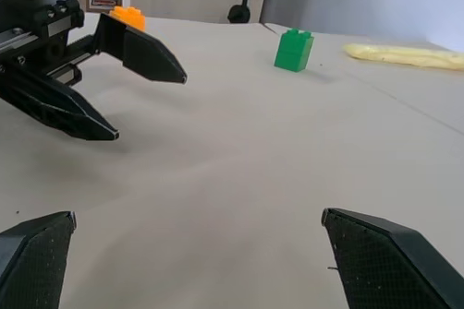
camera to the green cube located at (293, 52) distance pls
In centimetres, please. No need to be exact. 43 centimetres or so.
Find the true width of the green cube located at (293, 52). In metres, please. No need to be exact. Approximately 0.04 metres.
